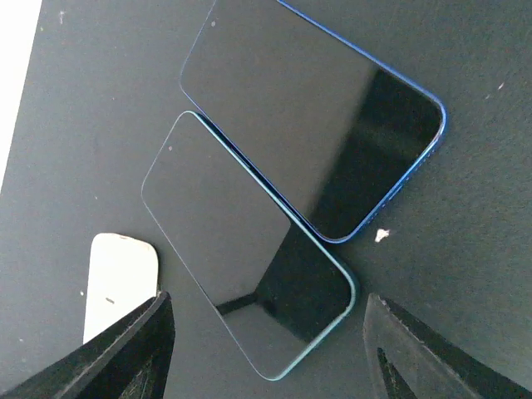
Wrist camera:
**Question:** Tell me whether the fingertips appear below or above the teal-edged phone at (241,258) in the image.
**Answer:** below

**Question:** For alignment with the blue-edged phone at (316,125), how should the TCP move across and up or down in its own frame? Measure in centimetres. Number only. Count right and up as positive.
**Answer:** (2.0, 3.9)

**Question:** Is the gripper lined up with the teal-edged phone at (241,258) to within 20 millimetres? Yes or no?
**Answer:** no

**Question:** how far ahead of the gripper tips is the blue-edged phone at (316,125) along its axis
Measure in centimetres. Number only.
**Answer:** 7.5

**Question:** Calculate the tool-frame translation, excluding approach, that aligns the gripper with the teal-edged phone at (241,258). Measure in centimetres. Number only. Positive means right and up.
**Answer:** (-1.5, -3.0)

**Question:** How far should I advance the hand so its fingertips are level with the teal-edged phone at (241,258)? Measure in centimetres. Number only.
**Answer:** 7.0

